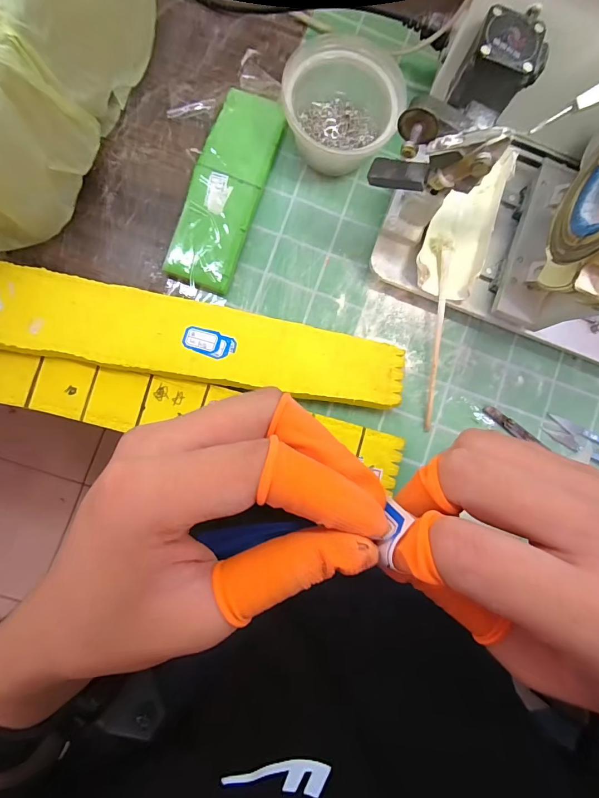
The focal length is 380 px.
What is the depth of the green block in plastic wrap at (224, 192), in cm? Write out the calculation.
Opposite edges: (258, 95), (193, 286)
Real size ≈ 17.9 cm
Size in the image = sqrt((258 - 193)^2 + (286 - 95)^2) = 202 px
Depth = focal length * real size / size in the image = 380 * 17.9 / 202 = 33.7 cm
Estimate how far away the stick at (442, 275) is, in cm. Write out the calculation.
Opposite edges: (442, 243), (431, 427)
Real size ≈ 16.0 cm
Size in the image = sqrt((442 - 431)^2 + (427 - 243)^2) = 184 px
Depth = focal length * real size / size in the image = 380 * 16.0 / 184 = 33.0 cm
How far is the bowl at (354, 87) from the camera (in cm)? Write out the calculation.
Opposite edges: (344, 33), (344, 175)
Real size ≈ 12.4 cm
Size in the image = 175 - 33 = 142 px
Depth = focal length * real size / size in the image = 380 * 12.4 / 142 = 33.2 cm
